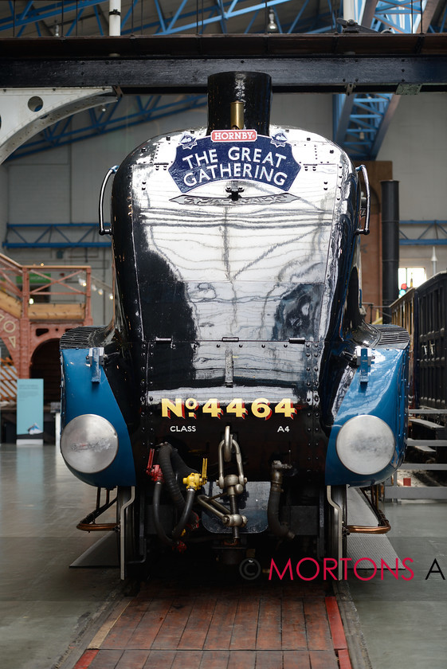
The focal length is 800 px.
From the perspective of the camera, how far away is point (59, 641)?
4.77 m

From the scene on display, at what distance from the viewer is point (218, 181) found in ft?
19.2

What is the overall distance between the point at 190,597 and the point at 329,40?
6978mm

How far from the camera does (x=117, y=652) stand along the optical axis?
4.55 m

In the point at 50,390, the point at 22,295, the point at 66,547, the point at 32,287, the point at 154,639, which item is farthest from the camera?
the point at 32,287

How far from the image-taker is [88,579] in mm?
6336

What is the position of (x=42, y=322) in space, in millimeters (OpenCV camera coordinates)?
(-4757, -304, 20938)

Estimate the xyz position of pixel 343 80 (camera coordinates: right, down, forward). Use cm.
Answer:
(151, -320, 1001)

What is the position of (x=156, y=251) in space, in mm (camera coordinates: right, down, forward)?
(-479, -596, 5699)

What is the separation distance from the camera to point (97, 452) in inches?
203

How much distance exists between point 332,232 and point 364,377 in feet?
3.63

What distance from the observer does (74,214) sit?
36344 millimetres

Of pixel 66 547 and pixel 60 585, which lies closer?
pixel 60 585

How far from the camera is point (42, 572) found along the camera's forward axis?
261 inches

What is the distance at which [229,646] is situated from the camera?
4.65 metres

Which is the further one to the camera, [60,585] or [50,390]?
[50,390]

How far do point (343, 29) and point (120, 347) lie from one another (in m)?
6.09

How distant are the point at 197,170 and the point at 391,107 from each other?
21.2 metres

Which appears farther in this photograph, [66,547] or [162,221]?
[66,547]

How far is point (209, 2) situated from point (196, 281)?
23120mm

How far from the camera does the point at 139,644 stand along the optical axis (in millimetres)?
4680

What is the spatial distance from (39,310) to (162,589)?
52.8 feet

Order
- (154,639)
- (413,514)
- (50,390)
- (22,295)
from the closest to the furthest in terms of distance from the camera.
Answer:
(154,639) < (413,514) < (22,295) < (50,390)
